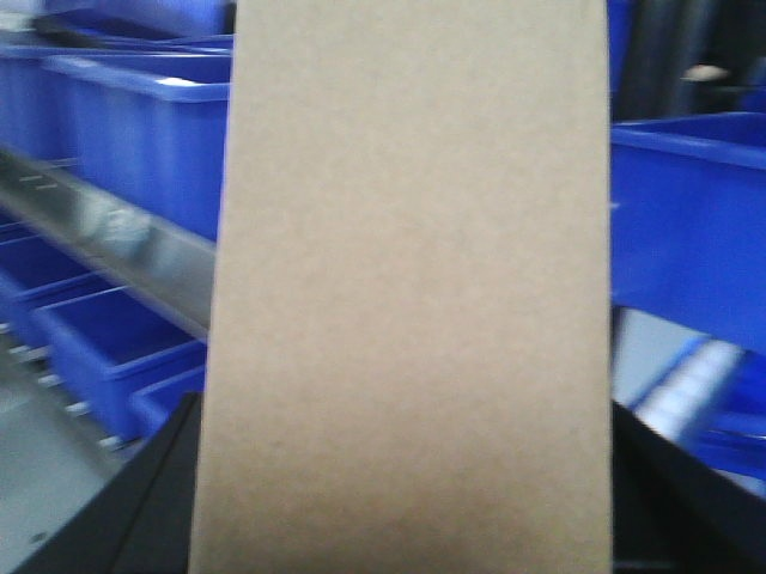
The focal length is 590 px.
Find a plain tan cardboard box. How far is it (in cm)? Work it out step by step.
Location: (408, 397)
Endpoints: (217, 287), (607, 287)
Size in pixels = 607 - 217 = 390 px
Actual size ≈ 5.1 cm
Distance from the camera = focal length × actual size / size in pixels = 590 × 5.1 / 390 = 7.7 cm
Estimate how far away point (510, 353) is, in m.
0.077
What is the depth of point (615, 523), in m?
0.082
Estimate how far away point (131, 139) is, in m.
0.664
